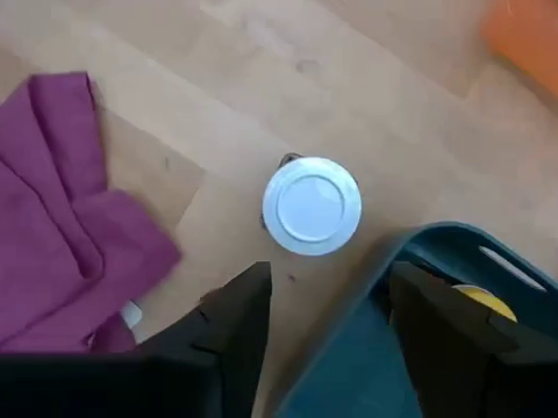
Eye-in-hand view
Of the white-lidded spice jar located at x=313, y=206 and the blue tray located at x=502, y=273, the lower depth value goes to the white-lidded spice jar.
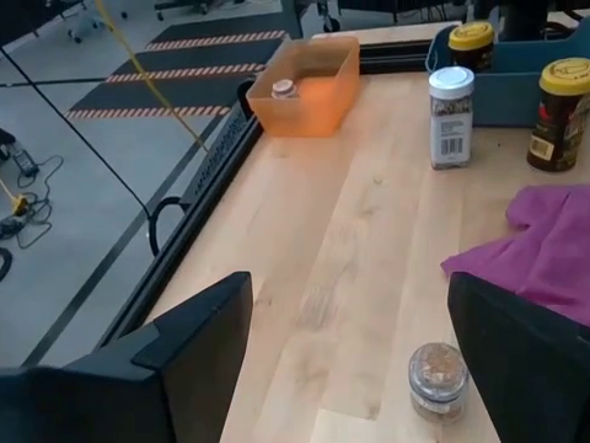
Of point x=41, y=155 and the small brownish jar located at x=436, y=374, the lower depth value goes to the small brownish jar located at x=436, y=374.
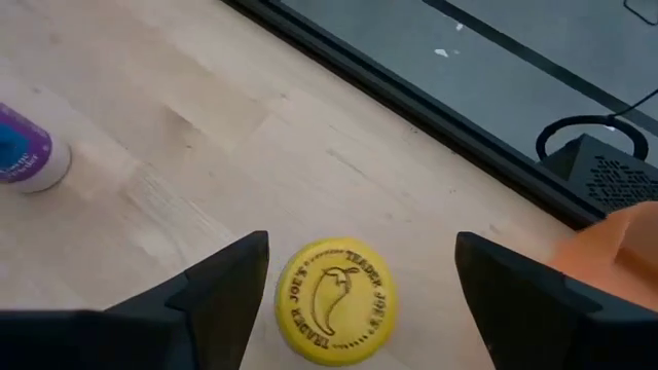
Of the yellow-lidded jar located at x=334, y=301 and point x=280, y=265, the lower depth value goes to the yellow-lidded jar located at x=334, y=301.
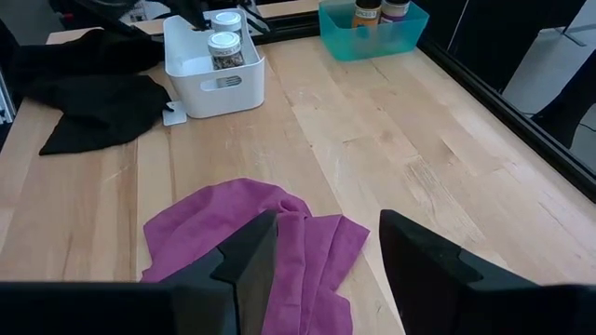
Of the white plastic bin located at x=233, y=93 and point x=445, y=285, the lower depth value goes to point x=445, y=285.
